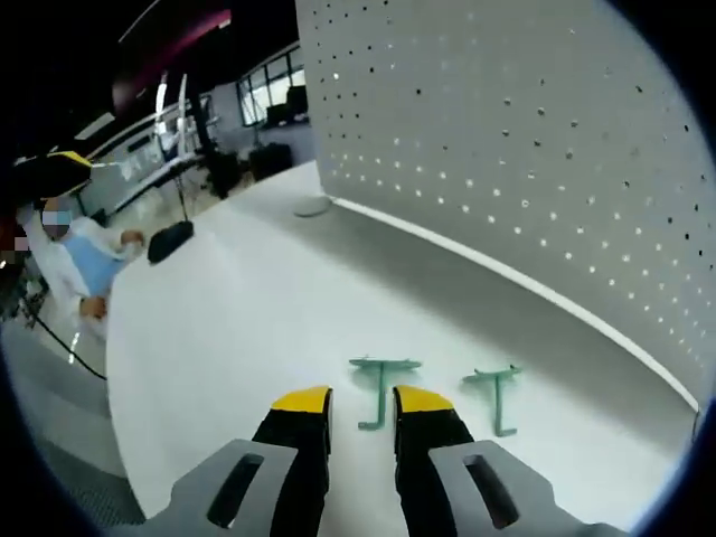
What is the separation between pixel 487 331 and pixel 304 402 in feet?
0.453

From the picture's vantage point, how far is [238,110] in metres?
3.570

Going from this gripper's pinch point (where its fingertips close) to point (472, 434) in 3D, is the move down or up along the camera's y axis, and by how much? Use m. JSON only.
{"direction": "down", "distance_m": 0.037}

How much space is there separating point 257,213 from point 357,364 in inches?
11.89

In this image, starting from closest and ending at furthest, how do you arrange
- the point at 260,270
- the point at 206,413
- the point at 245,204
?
the point at 206,413 → the point at 260,270 → the point at 245,204

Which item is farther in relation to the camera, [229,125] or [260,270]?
[229,125]

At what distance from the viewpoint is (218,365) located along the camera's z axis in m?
0.151

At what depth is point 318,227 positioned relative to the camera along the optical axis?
0.933 ft

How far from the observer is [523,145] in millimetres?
124

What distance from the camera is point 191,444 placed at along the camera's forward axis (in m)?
0.100

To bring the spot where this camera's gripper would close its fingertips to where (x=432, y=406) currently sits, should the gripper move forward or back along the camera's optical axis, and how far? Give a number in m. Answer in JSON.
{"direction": "back", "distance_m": 0.044}

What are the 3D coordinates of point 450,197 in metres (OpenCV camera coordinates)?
(0.081, -0.073, 0.199)

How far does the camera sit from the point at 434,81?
0.137 m

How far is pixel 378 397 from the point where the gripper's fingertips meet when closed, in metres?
0.018

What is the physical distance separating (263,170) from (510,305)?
2.574 meters

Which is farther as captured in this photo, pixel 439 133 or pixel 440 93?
pixel 439 133

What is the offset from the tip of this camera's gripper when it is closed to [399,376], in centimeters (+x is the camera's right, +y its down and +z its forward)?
(1.3, 0.9, 1.4)

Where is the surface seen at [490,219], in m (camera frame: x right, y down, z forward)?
(0.112, -0.050, 0.181)

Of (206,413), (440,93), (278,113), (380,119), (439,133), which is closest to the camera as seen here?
(206,413)

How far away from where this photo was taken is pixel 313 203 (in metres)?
0.337

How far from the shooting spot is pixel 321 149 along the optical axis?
28.3cm

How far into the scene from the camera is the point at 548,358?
13.0 centimetres

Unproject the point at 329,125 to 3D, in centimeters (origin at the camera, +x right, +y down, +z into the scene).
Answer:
(-4.0, -18.6, 24.8)

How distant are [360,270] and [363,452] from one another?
0.508ft

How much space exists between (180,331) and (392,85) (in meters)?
0.306

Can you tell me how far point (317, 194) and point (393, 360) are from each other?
307 millimetres
